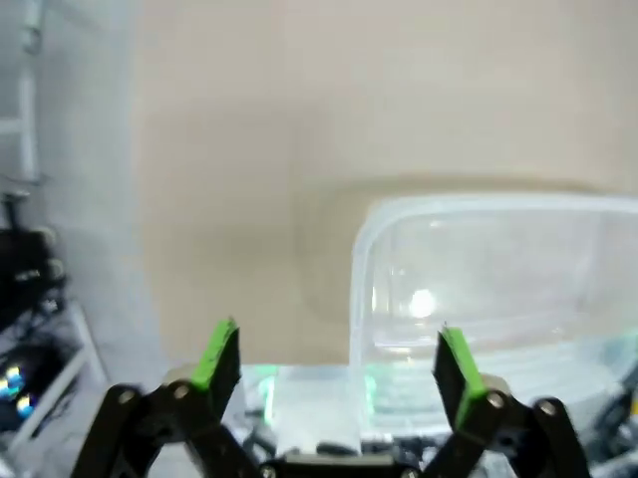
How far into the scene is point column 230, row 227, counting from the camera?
Maybe 12.9 inches.
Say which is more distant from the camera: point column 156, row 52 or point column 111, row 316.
Point column 111, row 316 is the farther one.
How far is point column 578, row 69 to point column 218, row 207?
Around 15.5 inches.
